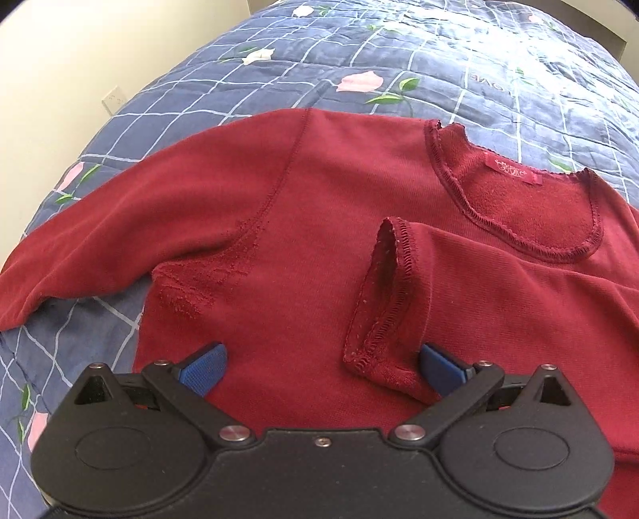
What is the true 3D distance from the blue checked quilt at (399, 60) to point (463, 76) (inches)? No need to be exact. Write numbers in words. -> Three inches.
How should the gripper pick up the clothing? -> Pinch a fold of fabric gently, without snagging the seams.
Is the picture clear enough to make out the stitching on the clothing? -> Yes, the seams are fairly sharp.
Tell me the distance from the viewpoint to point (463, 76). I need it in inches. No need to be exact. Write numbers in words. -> Ten inches.
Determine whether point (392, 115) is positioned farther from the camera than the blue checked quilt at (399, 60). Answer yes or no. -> No.
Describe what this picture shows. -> A black gripper with blue pads is held over a red long-sleeved top laid on a bed with a blue, white-lined floral cover, one of its sleeves folded across the front.
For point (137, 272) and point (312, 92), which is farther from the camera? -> Point (312, 92).
